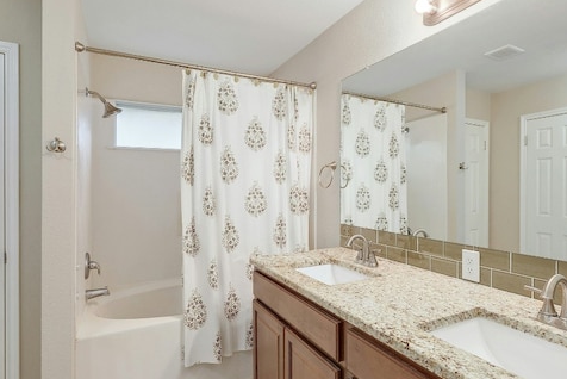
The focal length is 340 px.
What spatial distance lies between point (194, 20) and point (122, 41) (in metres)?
0.68

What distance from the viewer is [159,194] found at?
3080 millimetres

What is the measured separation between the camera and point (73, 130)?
183cm

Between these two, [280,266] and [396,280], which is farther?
[280,266]

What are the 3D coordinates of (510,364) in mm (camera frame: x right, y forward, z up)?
(659, 905, -506)

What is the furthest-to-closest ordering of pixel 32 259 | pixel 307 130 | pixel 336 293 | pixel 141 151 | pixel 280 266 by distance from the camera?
1. pixel 141 151
2. pixel 307 130
3. pixel 32 259
4. pixel 280 266
5. pixel 336 293

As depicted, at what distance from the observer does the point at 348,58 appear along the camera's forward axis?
2.16 meters

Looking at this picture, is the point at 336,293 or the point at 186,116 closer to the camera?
the point at 336,293

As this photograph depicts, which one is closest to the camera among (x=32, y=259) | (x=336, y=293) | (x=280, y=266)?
(x=336, y=293)

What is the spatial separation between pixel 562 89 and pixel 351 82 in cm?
117

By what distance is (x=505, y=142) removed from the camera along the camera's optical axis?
4.20 ft

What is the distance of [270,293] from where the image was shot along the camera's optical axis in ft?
5.31

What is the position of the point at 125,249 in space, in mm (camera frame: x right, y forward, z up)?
(-1276, 2934, -503)

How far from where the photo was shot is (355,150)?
2123 millimetres

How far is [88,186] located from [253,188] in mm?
1164

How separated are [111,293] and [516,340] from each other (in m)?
2.75

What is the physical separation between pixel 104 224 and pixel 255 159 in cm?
144

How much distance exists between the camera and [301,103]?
2454 mm

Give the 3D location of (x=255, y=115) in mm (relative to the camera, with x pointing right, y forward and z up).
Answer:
(-170, 2306, 476)

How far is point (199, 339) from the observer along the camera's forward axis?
2111mm

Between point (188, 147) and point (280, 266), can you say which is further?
point (188, 147)

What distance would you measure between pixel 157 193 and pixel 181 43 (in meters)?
1.21

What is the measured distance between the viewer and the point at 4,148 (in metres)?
1.97
